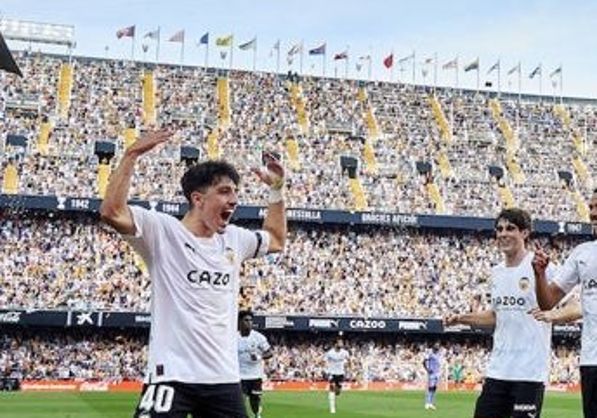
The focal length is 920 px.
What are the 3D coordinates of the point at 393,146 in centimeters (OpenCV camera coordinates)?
(610, -409, 6194)

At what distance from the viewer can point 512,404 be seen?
305 inches

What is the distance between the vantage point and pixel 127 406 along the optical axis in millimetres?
25990

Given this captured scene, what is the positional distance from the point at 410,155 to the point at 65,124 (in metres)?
22.5

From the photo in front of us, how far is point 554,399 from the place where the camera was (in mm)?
34158

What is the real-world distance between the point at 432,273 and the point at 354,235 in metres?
5.16

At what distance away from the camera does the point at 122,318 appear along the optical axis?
4776 cm

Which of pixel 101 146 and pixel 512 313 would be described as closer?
pixel 512 313

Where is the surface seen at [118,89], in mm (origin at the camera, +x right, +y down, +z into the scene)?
(-11671, -7792, 59096)

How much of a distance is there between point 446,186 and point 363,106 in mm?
8385

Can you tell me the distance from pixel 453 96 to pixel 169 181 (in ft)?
78.0

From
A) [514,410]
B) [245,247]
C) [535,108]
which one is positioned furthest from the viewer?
[535,108]

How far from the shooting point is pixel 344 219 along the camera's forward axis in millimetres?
55828

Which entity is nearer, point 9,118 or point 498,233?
point 498,233

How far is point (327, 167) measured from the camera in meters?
58.8

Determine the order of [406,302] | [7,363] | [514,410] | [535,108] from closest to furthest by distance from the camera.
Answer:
1. [514,410]
2. [7,363]
3. [406,302]
4. [535,108]

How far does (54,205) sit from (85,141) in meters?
6.45

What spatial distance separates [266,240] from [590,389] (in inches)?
106

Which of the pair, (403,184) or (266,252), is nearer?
(266,252)

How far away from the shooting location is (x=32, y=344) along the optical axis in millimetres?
48225

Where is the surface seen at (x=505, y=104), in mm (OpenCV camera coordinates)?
(14588, -7392, 68211)

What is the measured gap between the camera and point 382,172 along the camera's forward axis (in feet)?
197

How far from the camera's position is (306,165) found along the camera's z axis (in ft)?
192
